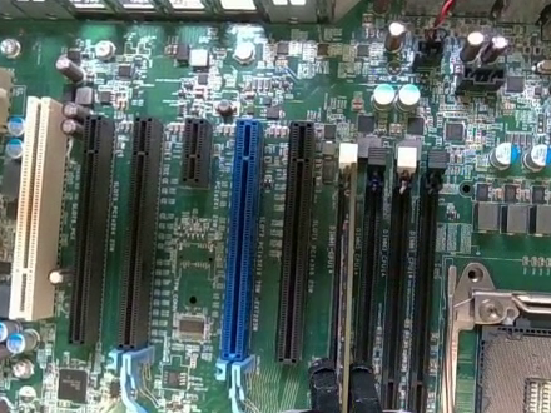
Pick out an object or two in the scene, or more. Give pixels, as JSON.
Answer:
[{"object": "ram", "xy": [346, 250]}]

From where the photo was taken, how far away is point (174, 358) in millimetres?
191

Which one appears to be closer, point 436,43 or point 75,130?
point 436,43

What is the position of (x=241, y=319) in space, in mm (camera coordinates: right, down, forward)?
(-13, 42, 180)

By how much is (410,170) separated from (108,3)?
0.134 metres

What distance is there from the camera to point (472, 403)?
0.172 m

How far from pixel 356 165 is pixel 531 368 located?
0.320 feet

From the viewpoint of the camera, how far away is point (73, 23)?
0.214m

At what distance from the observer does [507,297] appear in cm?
17.3

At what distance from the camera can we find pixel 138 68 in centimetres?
20.8

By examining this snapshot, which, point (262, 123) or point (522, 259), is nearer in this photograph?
point (522, 259)

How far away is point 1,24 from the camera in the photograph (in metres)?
0.218

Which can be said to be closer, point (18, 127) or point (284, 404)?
point (284, 404)

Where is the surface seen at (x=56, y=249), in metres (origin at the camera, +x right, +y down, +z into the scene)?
(-0.087, 0.017, 0.199)

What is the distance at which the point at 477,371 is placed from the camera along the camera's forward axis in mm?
173

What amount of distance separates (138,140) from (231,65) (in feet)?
0.156

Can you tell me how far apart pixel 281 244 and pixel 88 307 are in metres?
0.078

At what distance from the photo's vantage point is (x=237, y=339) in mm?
179
